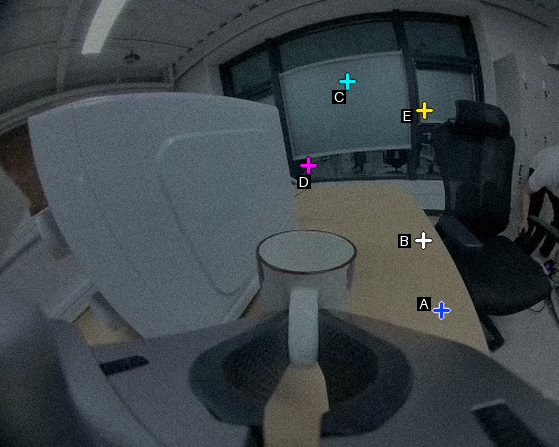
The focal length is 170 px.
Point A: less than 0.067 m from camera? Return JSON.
{"result": false}

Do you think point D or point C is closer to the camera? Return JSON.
{"result": "point C"}

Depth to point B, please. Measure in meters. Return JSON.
{"result_m": 0.25}

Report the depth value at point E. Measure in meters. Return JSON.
{"result_m": 1.39}

